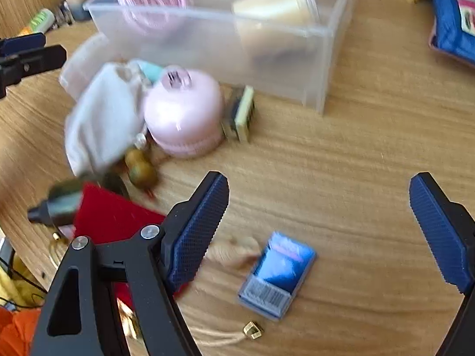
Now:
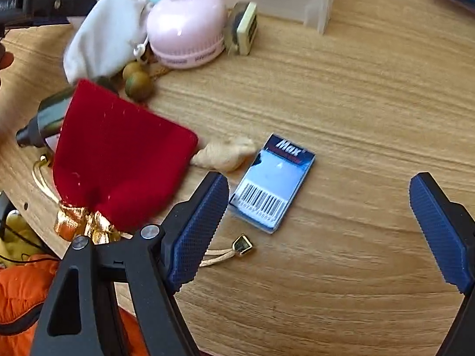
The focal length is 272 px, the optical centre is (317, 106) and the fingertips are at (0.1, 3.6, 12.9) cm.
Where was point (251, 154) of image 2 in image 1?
[256, 255]
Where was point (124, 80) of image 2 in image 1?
[128, 167]
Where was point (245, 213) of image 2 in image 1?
[253, 304]
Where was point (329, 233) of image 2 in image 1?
[330, 317]
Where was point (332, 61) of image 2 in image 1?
[331, 147]
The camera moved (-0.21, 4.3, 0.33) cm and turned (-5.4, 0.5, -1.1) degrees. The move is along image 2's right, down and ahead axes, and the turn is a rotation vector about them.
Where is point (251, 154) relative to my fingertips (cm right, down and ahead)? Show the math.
In image 1: (256, 255)
Lens distortion: too large to triangulate
Estimated depth ~ 13.2 cm
Right of the camera = (x - centre x) * depth / focal length = (251 - 317) * 13.2 / 272 = -3.2 cm
Down from the camera = (y - centre y) * depth / focal length = (154 - 106) * 13.2 / 272 = 2.3 cm
From the fingertips = (right, down, depth) - fingertips = (-3.2, 2.3, 13.2) - (0.1, 3.6, 12.9) = (-3.3, -1.3, 0.3) cm
Would the fingertips close on that exact spot? maybe
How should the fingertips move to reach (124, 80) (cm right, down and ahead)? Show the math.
In image 1: (128, 167)
Lens distortion: too large to triangulate
Estimated depth ~ 15.1 cm
Right of the camera ~ -13.1 cm
Down from the camera ~ -1.8 cm
From the fingertips = (right, down, depth) - fingertips = (-13.1, -1.8, 15.1) - (0.1, 3.6, 12.9) = (-13.2, -5.4, 2.2) cm
Would the fingertips close on that exact spot? no
